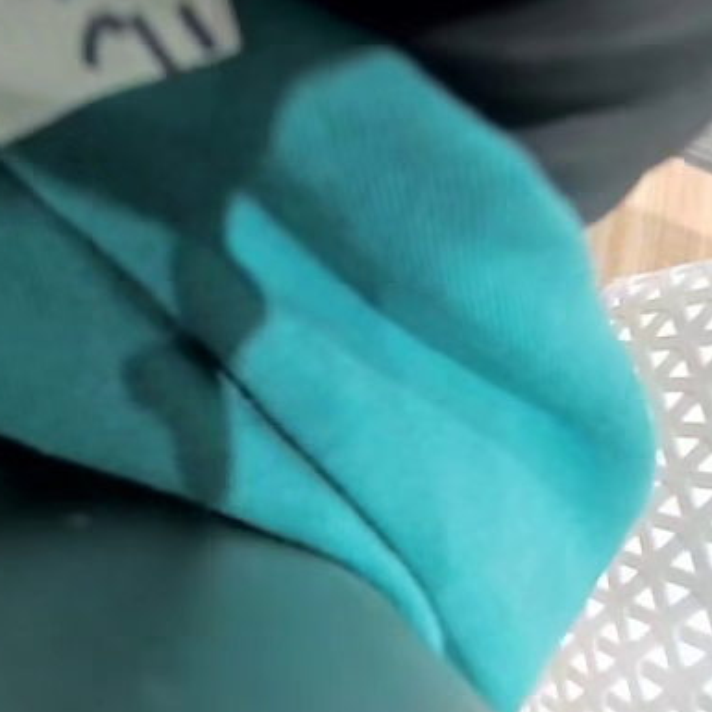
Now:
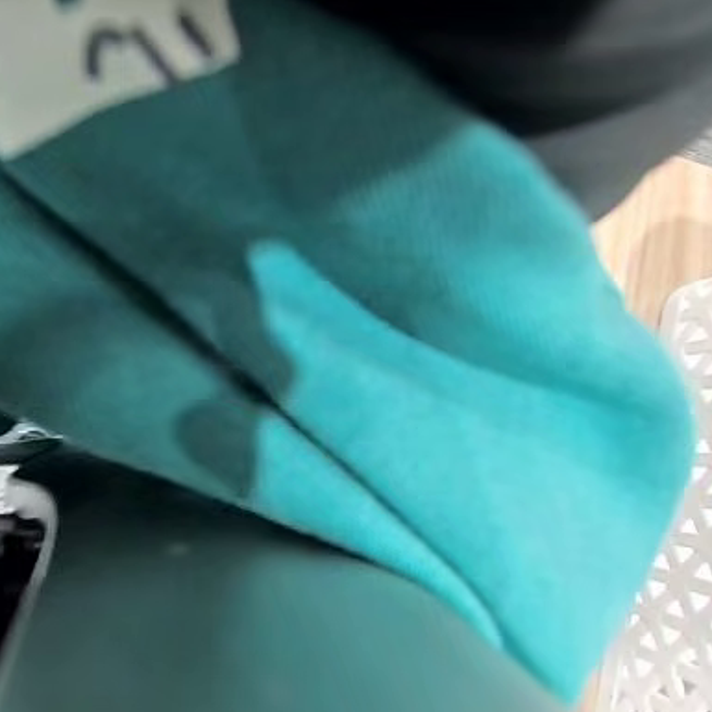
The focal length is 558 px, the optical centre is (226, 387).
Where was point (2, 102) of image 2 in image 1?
moved
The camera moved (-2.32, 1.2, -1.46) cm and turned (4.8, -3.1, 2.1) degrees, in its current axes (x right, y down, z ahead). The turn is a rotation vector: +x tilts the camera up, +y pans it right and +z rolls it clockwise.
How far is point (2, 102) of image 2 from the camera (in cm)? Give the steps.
In image 1: it moved, so can't triangulate
Depth by eye ≈ 5.6 cm
